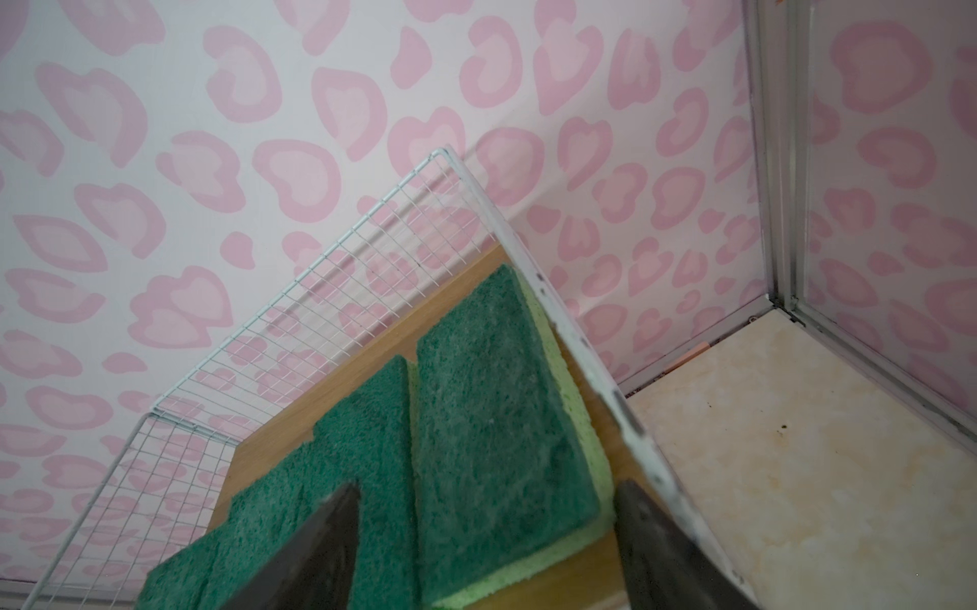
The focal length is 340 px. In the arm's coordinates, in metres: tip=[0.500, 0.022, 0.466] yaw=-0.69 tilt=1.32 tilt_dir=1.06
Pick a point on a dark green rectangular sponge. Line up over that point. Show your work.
Dark green rectangular sponge: at (361, 446)
Going straight down, the gripper lands: below the picture
Error right in the picture ≈ -0.085 m
Error up in the picture ≈ 0.044 m
Picture right, in the arm's axes = (cos(yaw), sin(yaw)) = (cos(-0.69), sin(-0.69)) = (0.771, -0.637)
Picture up, in the arm's axes = (-sin(yaw), cos(yaw)) = (0.637, 0.771)
Move = error right × picture right + error up × picture up = -0.085 × (0.771, -0.637) + 0.044 × (0.637, 0.771) = (-0.038, 0.088) m
Goal = tip + move = (0.500, 0.022) + (-0.038, 0.088) = (0.462, 0.110) m
Distance to move = √((-0.038)² + 0.088²) = 0.096 m
Lined up to begin with (within 0.02 m)? 0.096 ≥ 0.02, so no
